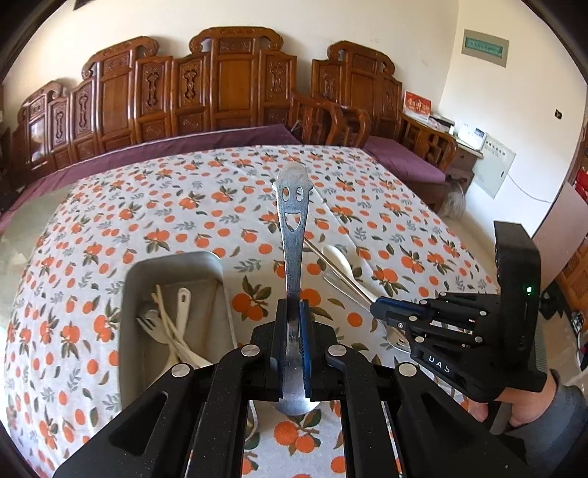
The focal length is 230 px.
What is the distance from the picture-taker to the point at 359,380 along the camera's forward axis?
62 millimetres

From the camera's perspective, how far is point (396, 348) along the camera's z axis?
0.244 m

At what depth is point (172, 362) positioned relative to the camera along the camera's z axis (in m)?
0.193

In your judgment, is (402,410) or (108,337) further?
(108,337)

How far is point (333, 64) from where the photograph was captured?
3.340 feet

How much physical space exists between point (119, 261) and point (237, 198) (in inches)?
9.76

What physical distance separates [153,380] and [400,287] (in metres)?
0.352

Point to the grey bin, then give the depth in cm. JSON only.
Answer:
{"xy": [173, 259], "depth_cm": 24.2}

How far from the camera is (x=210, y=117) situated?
101.4 cm

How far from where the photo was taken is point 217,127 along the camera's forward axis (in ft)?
3.473

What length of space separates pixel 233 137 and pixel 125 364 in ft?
3.479

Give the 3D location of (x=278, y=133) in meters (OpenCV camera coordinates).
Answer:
(-0.077, -0.591, 1.039)

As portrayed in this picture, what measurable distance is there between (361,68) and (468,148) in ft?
2.942

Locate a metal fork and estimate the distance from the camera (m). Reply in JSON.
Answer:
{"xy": [395, 336], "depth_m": 0.254}

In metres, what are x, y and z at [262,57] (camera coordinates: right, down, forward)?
(-0.172, -1.053, 0.897)

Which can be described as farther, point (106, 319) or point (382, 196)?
point (382, 196)

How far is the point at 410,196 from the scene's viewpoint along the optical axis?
53.0cm

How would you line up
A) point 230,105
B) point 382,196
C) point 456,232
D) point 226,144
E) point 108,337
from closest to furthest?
point 108,337 → point 382,196 → point 226,144 → point 230,105 → point 456,232

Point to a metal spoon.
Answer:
[293, 228]

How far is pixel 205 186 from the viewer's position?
44.5 cm
